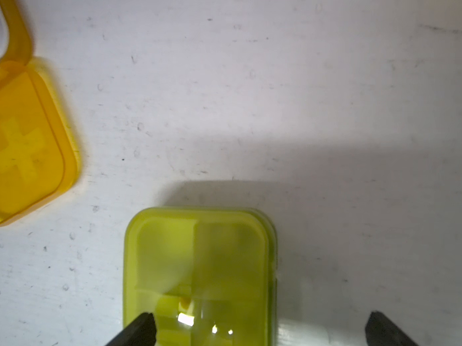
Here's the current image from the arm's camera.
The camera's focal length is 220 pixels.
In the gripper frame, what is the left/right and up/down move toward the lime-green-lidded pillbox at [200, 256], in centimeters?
Left by 2.8 cm; up by 2.0 cm.
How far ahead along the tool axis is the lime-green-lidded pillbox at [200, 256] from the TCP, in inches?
0.7 in.
